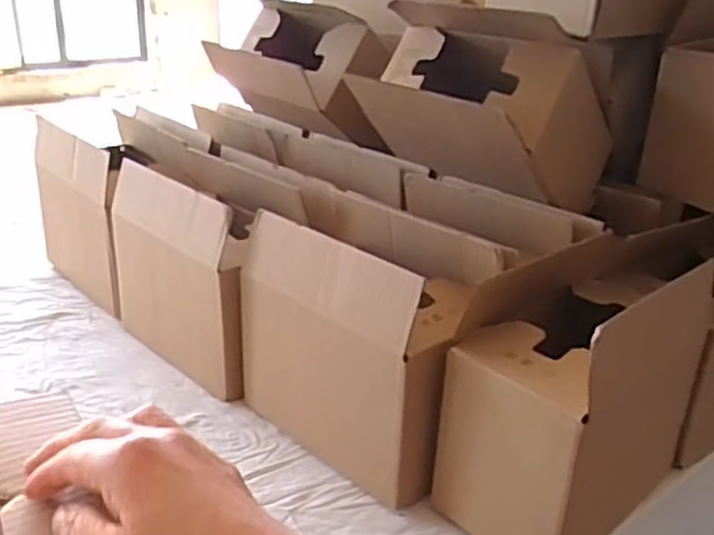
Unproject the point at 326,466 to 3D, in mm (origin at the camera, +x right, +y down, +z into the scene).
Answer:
(-29, 194, 709)

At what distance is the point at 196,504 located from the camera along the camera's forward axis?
306 mm

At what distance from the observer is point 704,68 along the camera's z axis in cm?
79.5

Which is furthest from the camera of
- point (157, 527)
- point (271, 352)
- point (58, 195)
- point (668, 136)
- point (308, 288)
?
point (58, 195)

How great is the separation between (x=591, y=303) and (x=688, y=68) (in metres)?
0.319

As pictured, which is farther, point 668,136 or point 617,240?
point 668,136

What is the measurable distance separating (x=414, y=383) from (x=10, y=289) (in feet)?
2.249

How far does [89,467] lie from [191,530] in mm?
63

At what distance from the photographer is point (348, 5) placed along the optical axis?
1068 millimetres

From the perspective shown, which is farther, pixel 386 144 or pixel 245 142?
pixel 245 142

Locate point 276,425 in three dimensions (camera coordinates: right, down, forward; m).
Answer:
(-0.084, 0.166, 0.762)

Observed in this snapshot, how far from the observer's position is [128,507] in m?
0.307

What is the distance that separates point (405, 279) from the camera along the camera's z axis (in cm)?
58.9

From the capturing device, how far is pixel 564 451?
0.528m

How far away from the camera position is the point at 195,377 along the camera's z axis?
2.688 feet

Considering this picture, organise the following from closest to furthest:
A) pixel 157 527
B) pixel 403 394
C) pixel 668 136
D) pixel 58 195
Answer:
1. pixel 157 527
2. pixel 403 394
3. pixel 668 136
4. pixel 58 195

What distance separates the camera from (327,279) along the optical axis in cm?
65.0

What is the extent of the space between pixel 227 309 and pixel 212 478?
0.441m

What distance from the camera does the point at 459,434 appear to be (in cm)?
61.4

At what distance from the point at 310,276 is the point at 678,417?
0.379 metres

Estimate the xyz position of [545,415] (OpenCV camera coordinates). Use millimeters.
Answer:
(138, 109, 534)

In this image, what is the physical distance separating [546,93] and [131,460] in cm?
57.8

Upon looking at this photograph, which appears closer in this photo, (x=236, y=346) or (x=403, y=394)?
(x=403, y=394)
